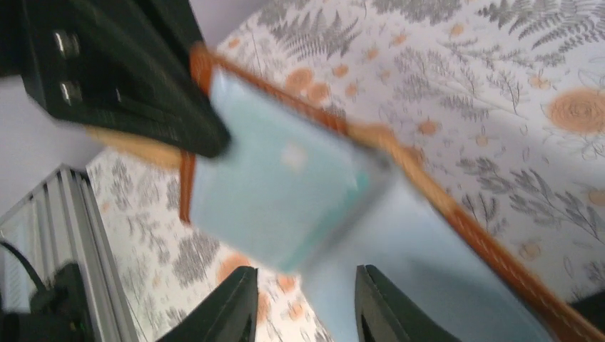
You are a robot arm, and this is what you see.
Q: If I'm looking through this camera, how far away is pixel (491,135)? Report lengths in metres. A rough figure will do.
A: 0.27
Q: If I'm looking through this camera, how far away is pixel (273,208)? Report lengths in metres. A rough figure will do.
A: 0.13
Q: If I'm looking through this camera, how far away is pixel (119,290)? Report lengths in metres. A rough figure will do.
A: 0.35
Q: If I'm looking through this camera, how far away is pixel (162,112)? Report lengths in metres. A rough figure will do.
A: 0.12
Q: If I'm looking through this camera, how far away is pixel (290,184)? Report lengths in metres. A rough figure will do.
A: 0.12
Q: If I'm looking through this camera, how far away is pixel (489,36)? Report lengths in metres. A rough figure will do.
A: 0.32
